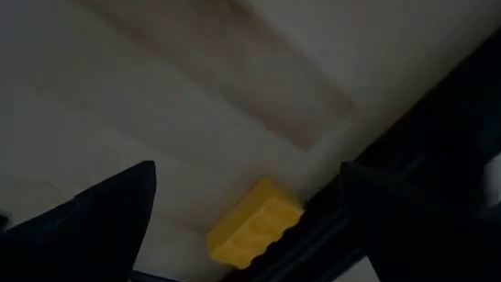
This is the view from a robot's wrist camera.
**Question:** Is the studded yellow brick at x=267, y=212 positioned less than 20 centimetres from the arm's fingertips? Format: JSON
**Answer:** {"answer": true}

